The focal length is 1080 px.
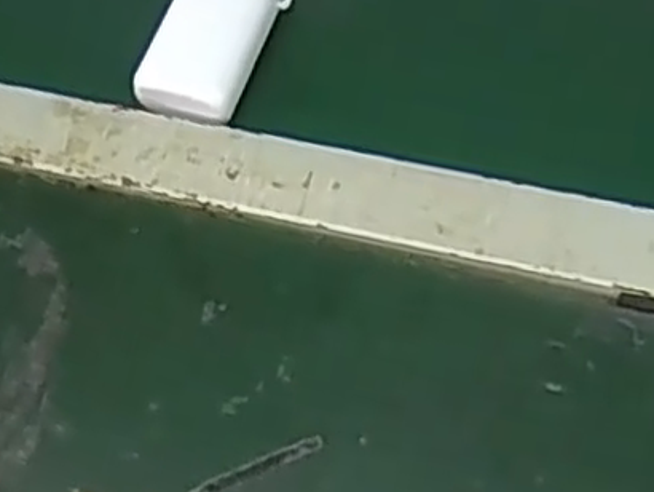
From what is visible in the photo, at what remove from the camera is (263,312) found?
1.367 ft

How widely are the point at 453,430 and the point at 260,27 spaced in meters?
0.198

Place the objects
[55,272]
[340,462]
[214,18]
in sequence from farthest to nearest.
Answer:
[214,18], [55,272], [340,462]

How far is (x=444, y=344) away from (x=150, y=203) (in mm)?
131

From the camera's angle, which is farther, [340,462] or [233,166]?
[233,166]

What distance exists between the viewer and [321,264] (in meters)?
0.427

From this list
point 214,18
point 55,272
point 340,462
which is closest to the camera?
point 340,462

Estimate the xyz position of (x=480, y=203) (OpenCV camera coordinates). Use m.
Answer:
(0.061, -0.017, 0.436)

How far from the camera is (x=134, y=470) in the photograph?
0.381 metres

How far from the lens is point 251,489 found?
0.379m

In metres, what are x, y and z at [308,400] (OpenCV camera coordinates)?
(-0.007, 0.056, 0.397)

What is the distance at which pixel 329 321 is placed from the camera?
414 millimetres

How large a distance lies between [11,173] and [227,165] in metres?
0.091

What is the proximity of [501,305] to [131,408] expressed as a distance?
0.145 m

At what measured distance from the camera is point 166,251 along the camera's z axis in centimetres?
43.0

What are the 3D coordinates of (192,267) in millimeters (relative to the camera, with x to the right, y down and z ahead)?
(-53, 8, 426)

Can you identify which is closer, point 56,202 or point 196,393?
point 196,393

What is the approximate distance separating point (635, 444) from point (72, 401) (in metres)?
0.203

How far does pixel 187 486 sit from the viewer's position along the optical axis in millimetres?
378

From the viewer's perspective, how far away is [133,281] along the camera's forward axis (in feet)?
1.383

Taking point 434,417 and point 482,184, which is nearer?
point 434,417

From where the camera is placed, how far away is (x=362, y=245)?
43.0 cm

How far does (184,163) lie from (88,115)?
0.159 ft
